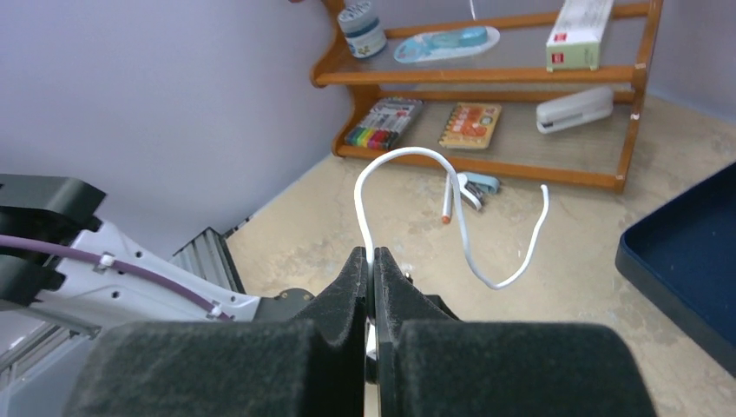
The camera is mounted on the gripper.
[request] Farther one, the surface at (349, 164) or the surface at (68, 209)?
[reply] Of the surface at (349, 164) and the surface at (68, 209), the one with the larger depth is the surface at (349, 164).
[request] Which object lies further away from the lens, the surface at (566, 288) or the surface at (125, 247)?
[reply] Between the surface at (566, 288) and the surface at (125, 247), the greater distance from the camera belongs to the surface at (566, 288).
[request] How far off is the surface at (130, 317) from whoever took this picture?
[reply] The camera sees the surface at (130, 317) at a depth of 28.7 cm.
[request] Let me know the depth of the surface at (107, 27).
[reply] The range from the camera to the surface at (107, 27) is 52.3 cm.
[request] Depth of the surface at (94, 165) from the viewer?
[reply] The range from the camera to the surface at (94, 165) is 61.4 cm.
